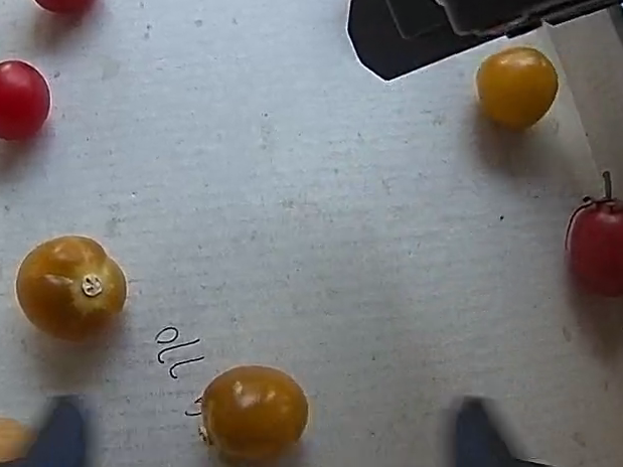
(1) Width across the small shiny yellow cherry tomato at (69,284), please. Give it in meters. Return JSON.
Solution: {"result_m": 0.022}
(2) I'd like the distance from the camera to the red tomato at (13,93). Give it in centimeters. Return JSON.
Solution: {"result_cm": 14.3}
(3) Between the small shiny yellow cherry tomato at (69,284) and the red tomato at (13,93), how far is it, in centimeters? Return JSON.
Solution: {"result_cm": 5.5}
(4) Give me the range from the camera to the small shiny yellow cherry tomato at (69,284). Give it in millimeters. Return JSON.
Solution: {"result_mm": 124}
